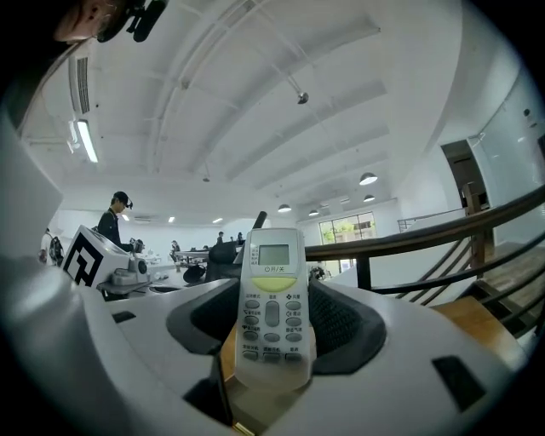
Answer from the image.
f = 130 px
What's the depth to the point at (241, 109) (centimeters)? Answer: 208.0
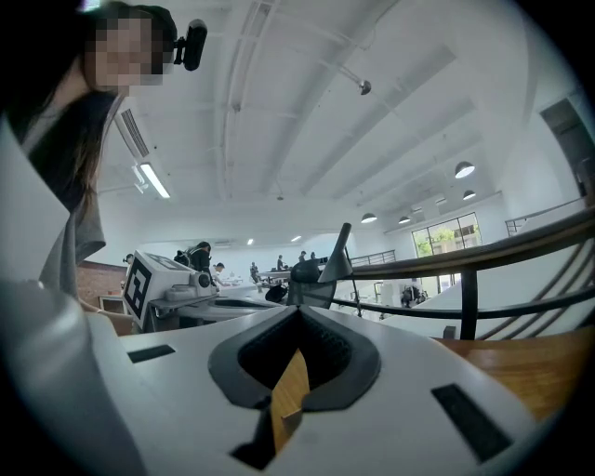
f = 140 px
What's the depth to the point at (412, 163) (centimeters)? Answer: 316.0
